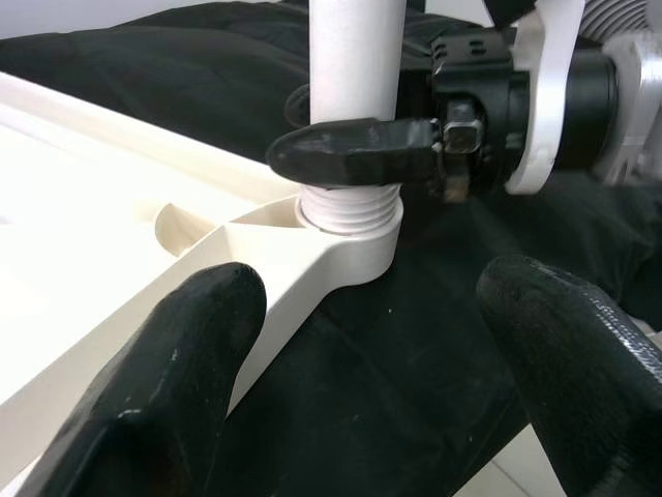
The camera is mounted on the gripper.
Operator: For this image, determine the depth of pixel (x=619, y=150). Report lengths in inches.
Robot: About 5.9 inches
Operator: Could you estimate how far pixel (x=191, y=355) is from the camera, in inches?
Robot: About 2.5 inches
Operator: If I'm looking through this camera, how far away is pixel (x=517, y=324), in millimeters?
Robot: About 84 millimeters
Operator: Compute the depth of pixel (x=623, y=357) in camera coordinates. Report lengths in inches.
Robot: About 2.4 inches
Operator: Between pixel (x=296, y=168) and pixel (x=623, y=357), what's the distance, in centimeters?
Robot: About 12.9 centimeters
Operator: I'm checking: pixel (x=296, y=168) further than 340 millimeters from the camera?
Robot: No
